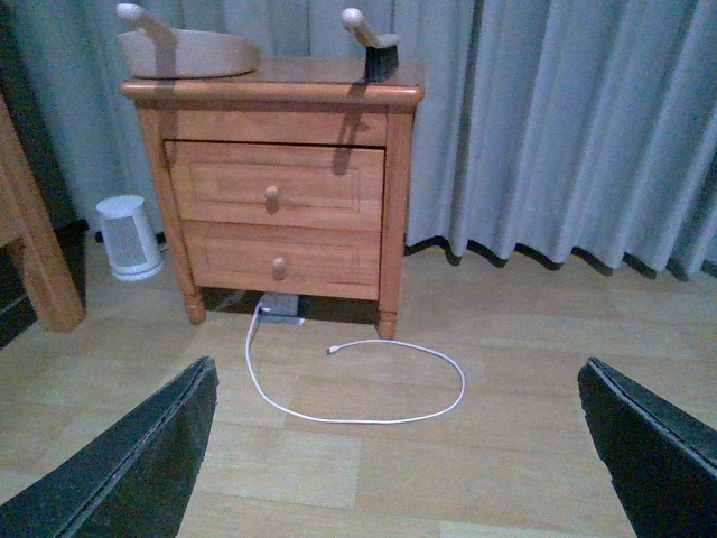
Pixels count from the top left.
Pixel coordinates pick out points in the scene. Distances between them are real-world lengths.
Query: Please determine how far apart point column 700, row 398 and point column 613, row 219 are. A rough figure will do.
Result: 42 cm
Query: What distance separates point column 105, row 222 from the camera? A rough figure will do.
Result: 102 cm
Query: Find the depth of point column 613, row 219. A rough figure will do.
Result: 104 cm
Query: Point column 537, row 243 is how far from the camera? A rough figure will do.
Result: 113 cm
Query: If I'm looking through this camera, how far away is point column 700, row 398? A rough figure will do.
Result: 82 cm
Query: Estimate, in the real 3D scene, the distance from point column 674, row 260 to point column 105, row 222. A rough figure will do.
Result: 136 cm
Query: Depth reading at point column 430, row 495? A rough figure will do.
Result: 66 cm
